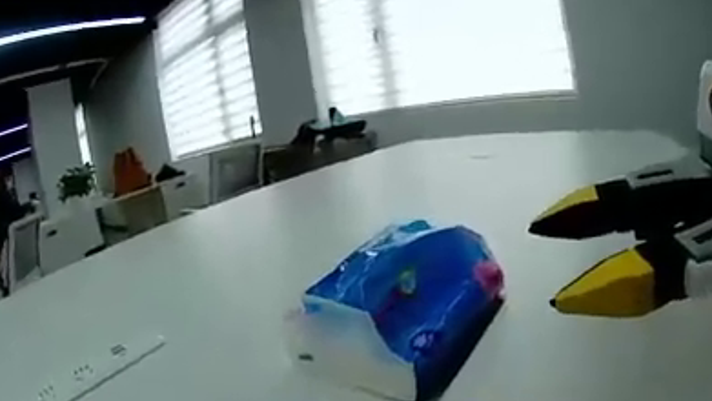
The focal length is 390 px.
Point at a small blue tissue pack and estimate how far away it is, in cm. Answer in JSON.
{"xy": [396, 318], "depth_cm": 20.7}
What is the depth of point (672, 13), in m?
1.321
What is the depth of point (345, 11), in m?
2.307
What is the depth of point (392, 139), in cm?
240.1
